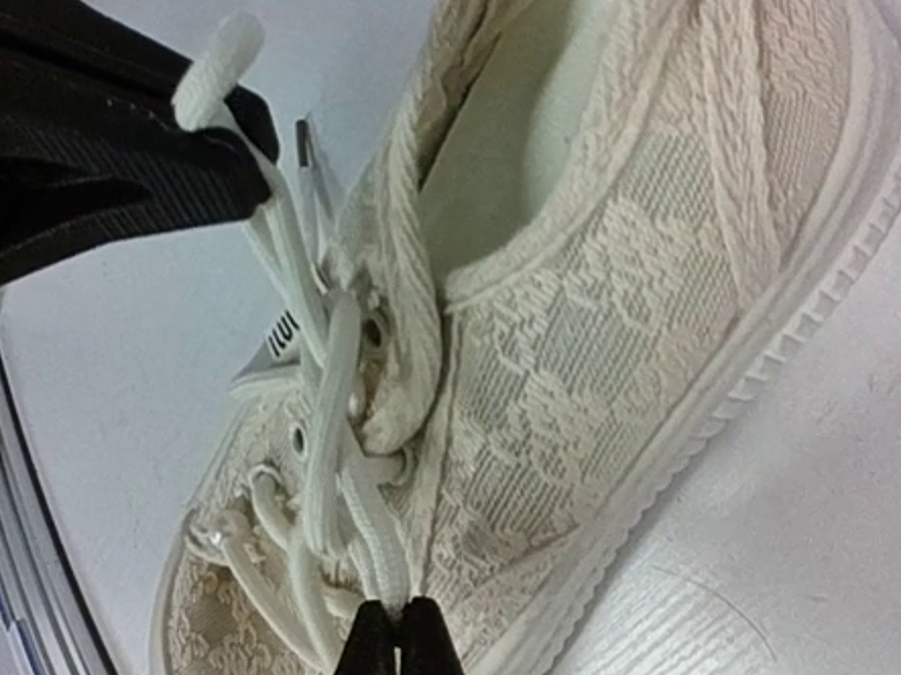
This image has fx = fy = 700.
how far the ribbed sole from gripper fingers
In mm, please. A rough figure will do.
93 millimeters
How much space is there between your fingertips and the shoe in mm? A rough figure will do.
70 millimeters
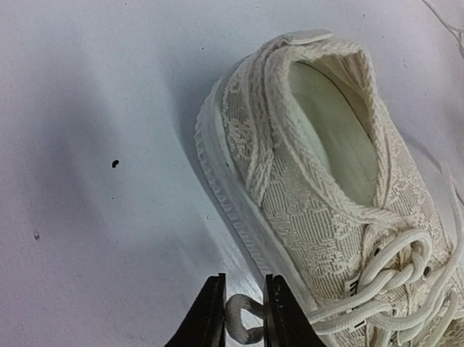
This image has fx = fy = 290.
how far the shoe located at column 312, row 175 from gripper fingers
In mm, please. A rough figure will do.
46 millimeters
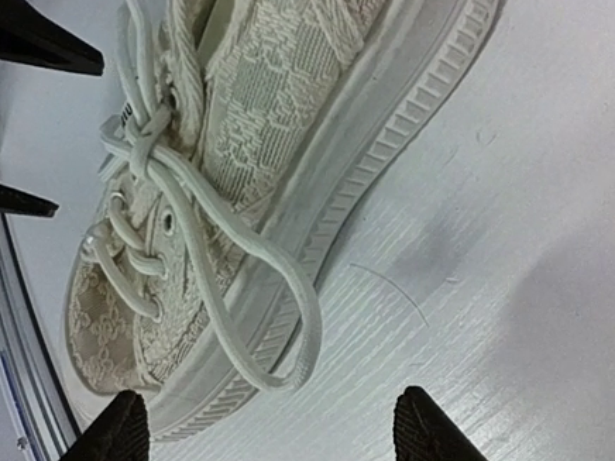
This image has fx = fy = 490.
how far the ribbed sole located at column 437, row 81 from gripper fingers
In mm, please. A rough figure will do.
98 millimeters
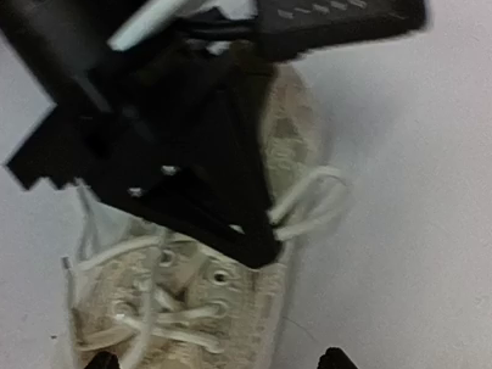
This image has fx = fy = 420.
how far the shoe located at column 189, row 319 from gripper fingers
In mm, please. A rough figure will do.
73 millimeters
